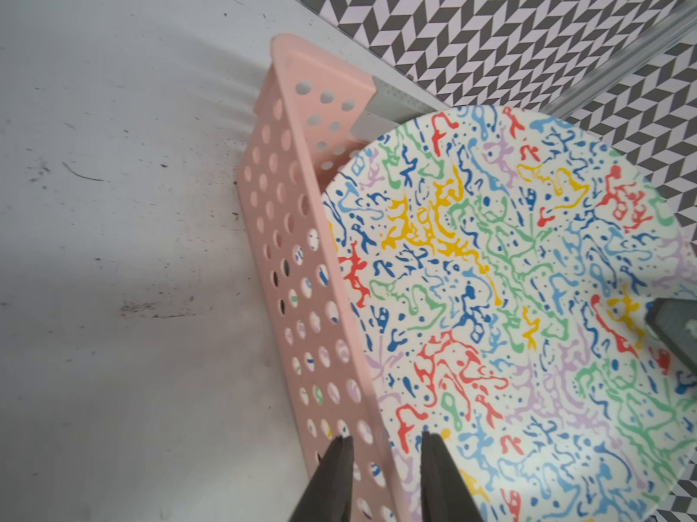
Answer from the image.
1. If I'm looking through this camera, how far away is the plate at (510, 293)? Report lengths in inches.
Approximately 8.1 inches
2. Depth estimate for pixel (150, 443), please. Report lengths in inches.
Approximately 5.1 inches
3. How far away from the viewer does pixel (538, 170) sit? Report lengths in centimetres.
Approximately 20.8 centimetres
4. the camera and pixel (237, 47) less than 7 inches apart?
No
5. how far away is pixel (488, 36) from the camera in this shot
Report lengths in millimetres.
Approximately 411 millimetres
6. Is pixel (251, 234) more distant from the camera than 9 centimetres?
Yes
